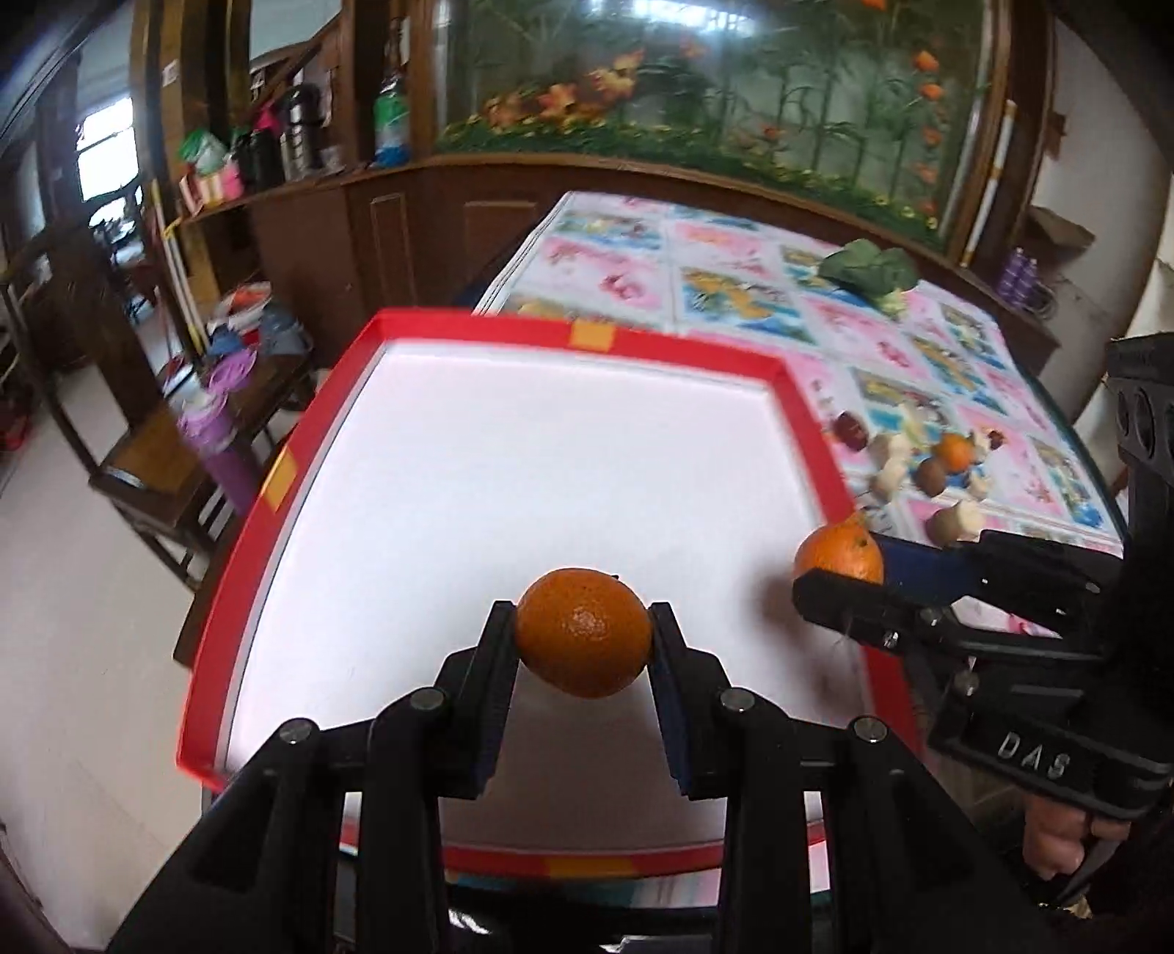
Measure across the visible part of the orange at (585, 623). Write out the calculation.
Actual size ~ 3.0 cm
Opposite edges: (561, 691), (604, 573)
Apparent size = sqrt((604 - 561)**2 + (691 - 573)**2) = 126 px
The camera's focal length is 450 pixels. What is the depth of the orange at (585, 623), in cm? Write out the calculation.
Distance = focal length * actual size / apparent size = 450 * 3.0 / 126 = 10.7 cm
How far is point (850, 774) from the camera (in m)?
0.055
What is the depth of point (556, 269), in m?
0.377
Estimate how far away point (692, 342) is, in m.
0.259
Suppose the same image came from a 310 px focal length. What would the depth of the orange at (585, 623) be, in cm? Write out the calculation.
Distance = focal length * actual size / apparent size = 310 * 3.0 / 126 = 7.4 cm
